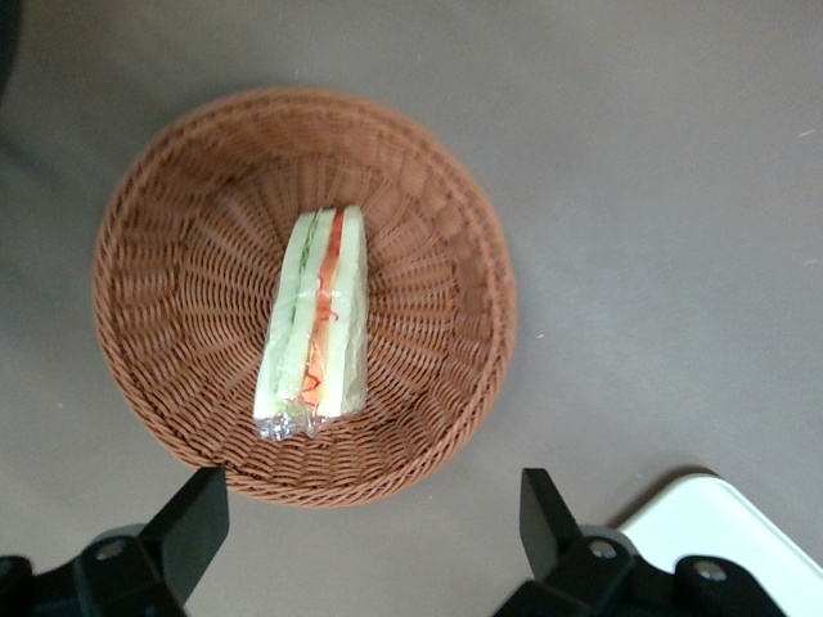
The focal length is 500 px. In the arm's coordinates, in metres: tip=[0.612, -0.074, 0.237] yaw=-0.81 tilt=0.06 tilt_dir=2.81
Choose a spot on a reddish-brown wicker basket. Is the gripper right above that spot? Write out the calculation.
Reddish-brown wicker basket: at (201, 215)
Spot straight below the gripper: (413, 327)
Gap right in the image ≈ -0.158 m
Gap up in the image ≈ 0.085 m
Image right, in the arm's axes = (cos(yaw), sin(yaw)) = (cos(-0.81), sin(-0.81)) = (0.689, -0.724)
Image up, in the arm's axes = (-sin(yaw), cos(yaw)) = (0.724, 0.689)
Move = gap right × image right + gap up × image up = -0.158 × (0.689, -0.724) + 0.085 × (0.724, 0.689) = (-0.047, 0.173) m
New position = tip + move = (0.612, -0.074) + (-0.047, 0.173) = (0.565, 0.099) m
Length of the move = √((-0.047)² + 0.173²) = 0.179 m
Lined up (within 0.02 m)? 0.179 ≥ 0.02, so no
